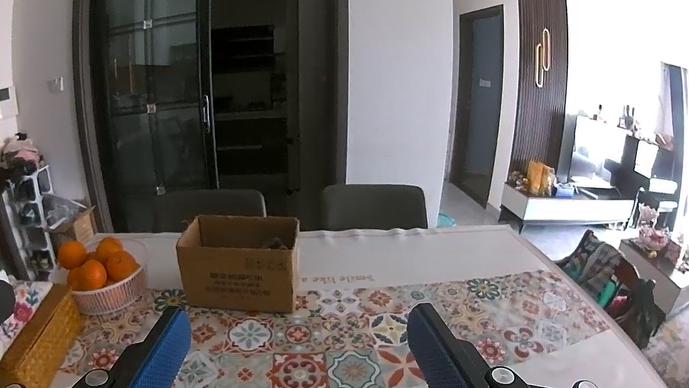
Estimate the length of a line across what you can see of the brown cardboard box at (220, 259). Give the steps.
Physical span: about 23.2 cm
Edge pixels: (176, 256), (296, 265)
Apparent span = sqrt((296 - 176)^2 + (265 - 256)^2) = 120 px
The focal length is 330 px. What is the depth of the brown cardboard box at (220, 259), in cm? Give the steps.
Distance = focal length * physical span / apparent span = 330 * 23.2 / 120 = 63.8 cm
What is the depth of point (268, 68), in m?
3.432
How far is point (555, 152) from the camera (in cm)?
247.5
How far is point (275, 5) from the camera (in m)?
3.078
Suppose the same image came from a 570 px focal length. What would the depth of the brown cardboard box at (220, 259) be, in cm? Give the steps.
Distance = focal length * physical span / apparent span = 570 * 23.2 / 120 = 110.2 cm
